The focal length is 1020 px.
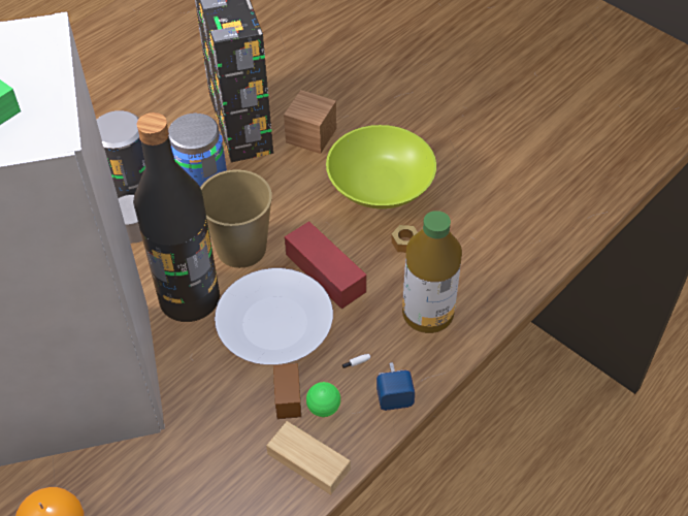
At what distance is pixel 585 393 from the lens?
223.3 cm

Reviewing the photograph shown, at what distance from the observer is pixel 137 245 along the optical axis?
4.370 feet

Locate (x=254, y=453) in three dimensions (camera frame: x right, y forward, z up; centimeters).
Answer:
(-10.0, 114.4, -21.9)

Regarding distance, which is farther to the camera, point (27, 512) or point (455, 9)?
point (455, 9)

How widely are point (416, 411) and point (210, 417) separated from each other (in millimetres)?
236

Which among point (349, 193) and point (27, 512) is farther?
point (349, 193)

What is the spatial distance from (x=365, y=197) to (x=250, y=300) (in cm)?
22.6

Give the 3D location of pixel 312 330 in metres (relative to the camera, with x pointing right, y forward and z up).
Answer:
(-0.039, 1.235, -0.088)

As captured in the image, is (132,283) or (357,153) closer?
(132,283)

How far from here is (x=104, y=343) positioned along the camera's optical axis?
39.66 inches

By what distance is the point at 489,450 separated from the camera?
7.054 feet

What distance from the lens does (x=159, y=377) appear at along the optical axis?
1207mm

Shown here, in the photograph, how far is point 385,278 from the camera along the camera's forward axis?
50.99 inches

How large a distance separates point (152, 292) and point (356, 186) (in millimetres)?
311

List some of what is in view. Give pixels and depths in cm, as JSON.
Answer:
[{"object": "plate", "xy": [273, 316], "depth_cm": 125.5}, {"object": "plug", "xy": [395, 389], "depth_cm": 115.0}, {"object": "block", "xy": [309, 121], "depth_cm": 139.4}]

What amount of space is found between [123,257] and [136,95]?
0.540 m

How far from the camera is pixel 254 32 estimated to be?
1.265 m

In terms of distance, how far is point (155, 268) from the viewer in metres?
1.186
